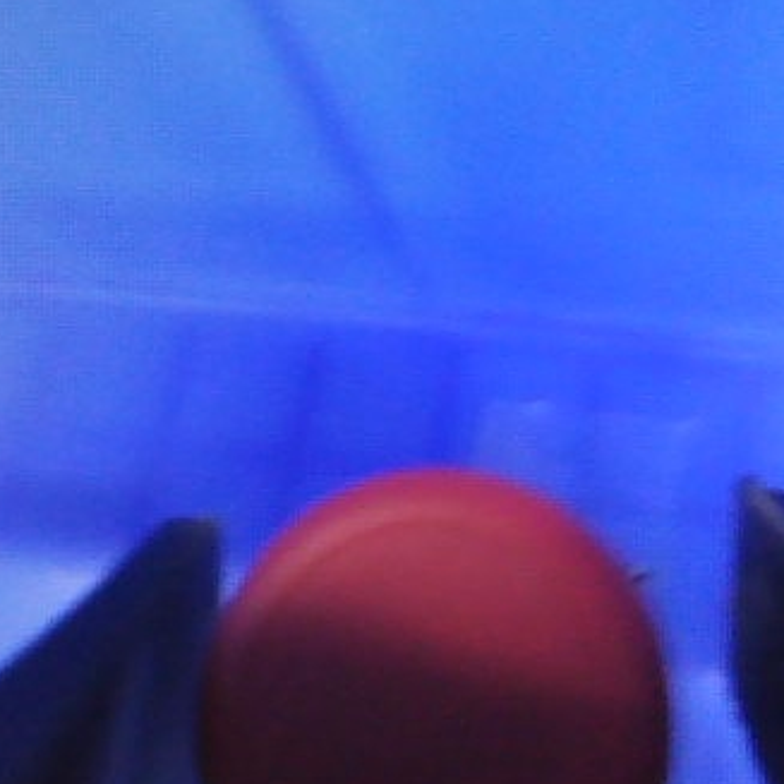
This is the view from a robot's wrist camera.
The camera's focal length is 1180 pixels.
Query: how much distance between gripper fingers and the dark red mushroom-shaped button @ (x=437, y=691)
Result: 2.2 cm
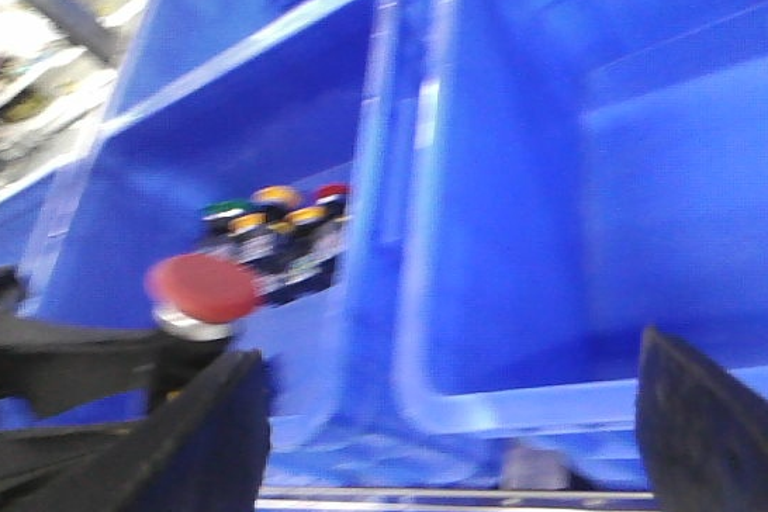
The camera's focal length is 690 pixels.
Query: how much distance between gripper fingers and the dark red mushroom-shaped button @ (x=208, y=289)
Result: 15.2 cm
